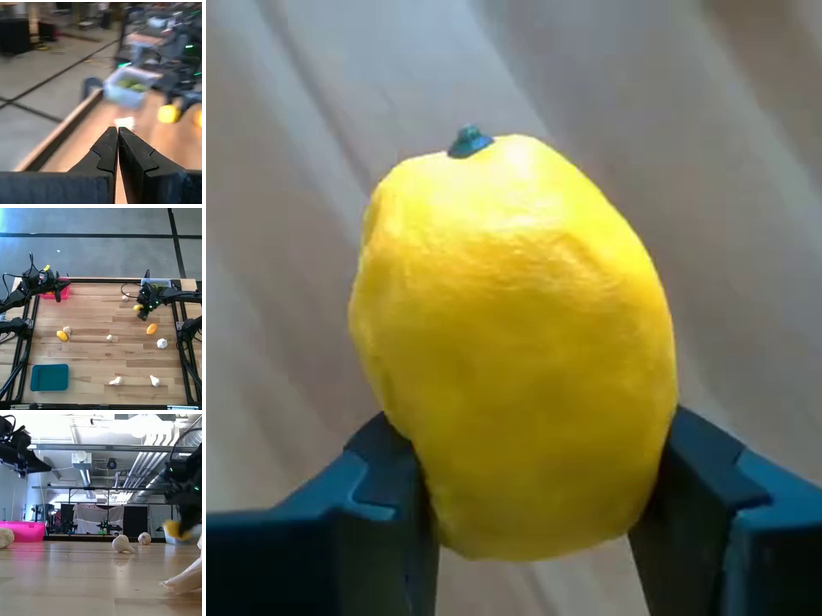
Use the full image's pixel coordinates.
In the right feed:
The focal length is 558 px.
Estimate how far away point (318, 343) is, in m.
0.142
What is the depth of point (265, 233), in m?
0.144
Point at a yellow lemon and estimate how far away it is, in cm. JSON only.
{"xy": [514, 343], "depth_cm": 7.0}
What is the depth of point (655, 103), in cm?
12.8
